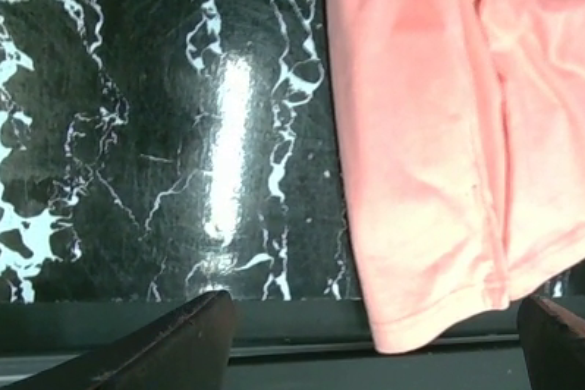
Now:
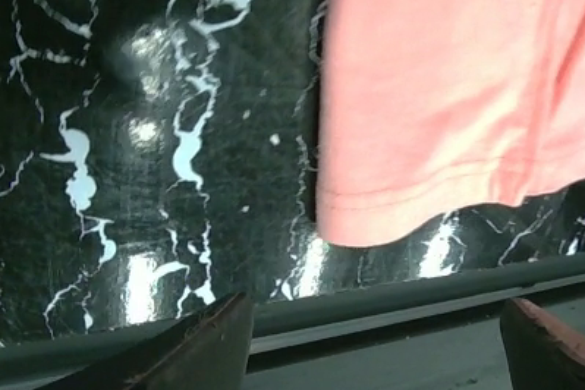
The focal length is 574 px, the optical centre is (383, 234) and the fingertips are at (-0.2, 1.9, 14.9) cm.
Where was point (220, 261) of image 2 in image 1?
[292, 258]
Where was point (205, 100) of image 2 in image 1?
[288, 145]
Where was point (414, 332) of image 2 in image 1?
[435, 350]
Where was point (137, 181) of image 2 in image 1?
[247, 191]
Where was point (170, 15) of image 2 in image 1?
[272, 97]
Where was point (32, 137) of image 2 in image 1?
[199, 160]
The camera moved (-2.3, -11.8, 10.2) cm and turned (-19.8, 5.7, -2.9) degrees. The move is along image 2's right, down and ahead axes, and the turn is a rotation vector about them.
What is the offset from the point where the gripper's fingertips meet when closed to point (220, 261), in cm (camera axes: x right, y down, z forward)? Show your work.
Same point in image 1: (292, 258)
Lens distortion: small
Without the rotation = (292, 258) rotated by (19.8, -5.7, 2.9) degrees = (230, 46)
Disparity in y = 46 - 261 = -215 px
Pixels from centre = 46 - 234 = -188 px
Depth = (focal length * move down - pixels from centre * move ahead) / disparity = (574 * (-11.8) - (-188) * 10.2) / (-215) = (-6773.2 - (-1917.6)) / (-215) = -4855.6 / (-215) = 22.6 cm
Right of the camera = (x - centre x) * depth / focal length = (220 - 383) * 22.6 / 574 = -6.4 cm
Down from the camera = (y - centre y) * depth / focal length = (261 - 234) * 22.6 / 574 = 1.1 cm
From the fingertips = (right, down, depth) - fingertips = (-6.4, 1.1, 22.6) - (-0.2, 1.9, 14.9) = (-6.2, -0.8, 7.7) cm
If I closed now, would that point be between the fingertips? no
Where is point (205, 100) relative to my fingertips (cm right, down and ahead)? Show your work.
Same point in image 1: (288, 145)
Lens distortion: small
Without the rotation = (288, 145) rotated by (19.8, -5.7, 2.9) degrees = (222, -92)
Disparity in y = -92 - 100 = -192 px
Pixels from centre = -92 - 234 = -326 px
Depth = (focal length * move down - pixels from centre * move ahead) / disparity = (574 * (-11.8) - (-326) * 10.2) / (-192) = (-6773.2 - (-3325.2)) / (-192) = -3448 / (-192) = 18.0 cm
Right of the camera = (x - centre x) * depth / focal length = (205 - 383) * 18.0 / 574 = -5.6 cm
Down from the camera = (y - centre y) * depth / focal length = (100 - 234) * 18.0 / 574 = -4.2 cm
From the fingertips = (right, down, depth) - fingertips = (-5.6, -4.2, 18.0) - (-0.2, 1.9, 14.9) = (-5.4, -6.1, 3.1) cm
If I closed now, would that point be between the fingertips? no
